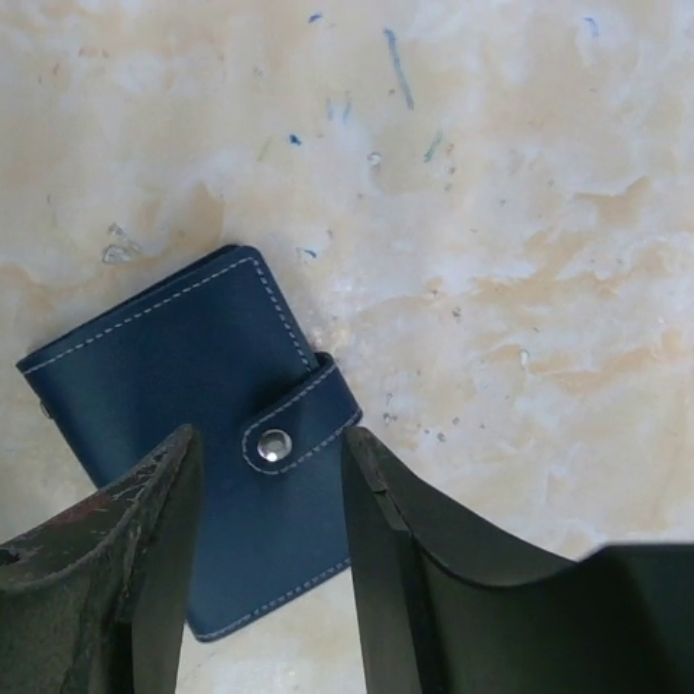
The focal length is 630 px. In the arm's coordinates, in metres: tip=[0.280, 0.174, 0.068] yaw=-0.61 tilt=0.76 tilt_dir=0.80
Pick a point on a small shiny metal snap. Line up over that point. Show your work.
Small shiny metal snap: pixel (275, 440)
Where the gripper would land: (260, 410)
Gap right in the image ≈ 0.004 m
Gap up in the image ≈ -0.008 m
Image right, in the arm's axes = (cos(yaw), sin(yaw)) = (cos(-0.61), sin(-0.61)) = (0.820, -0.573)
Image up, in the arm's axes = (-sin(yaw), cos(yaw)) = (0.573, 0.820)
Move = gap right * image right + gap up * image up = 0.004 * (0.820, -0.573) + (-0.008) * (0.573, 0.820) = (-0.001, -0.009) m
Goal = tip + move = (0.280, 0.174) + (-0.001, -0.009) = (0.279, 0.165) m
Distance to move = sqrt((-0.001)^2 + (-0.009)^2) = 0.009 m
Lined up already (within 0.02 m)? 0.009 < 0.02, so yes
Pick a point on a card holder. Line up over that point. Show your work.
Card holder: pixel (194, 357)
Where the gripper would land: (260, 410)
Gap right in the image ≈ -0.018 m
Gap up in the image ≈ 0.015 m
Image right, in the arm's axes = (cos(yaw), sin(yaw)) = (cos(-0.61), sin(-0.61)) = (0.820, -0.573)
Image up, in the arm's axes = (-sin(yaw), cos(yaw)) = (0.573, 0.820)
Move = gap right * image right + gap up * image up = -0.018 * (0.820, -0.573) + 0.015 * (0.573, 0.820) = (-0.006, 0.023) m
Goal = tip + move = (0.280, 0.174) + (-0.006, 0.023) = (0.274, 0.197) m
Distance to move = sqrt((-0.006)^2 + 0.023^2) = 0.024 m
Lined up already (within 0.02 m)? 0.024 >= 0.02, so no
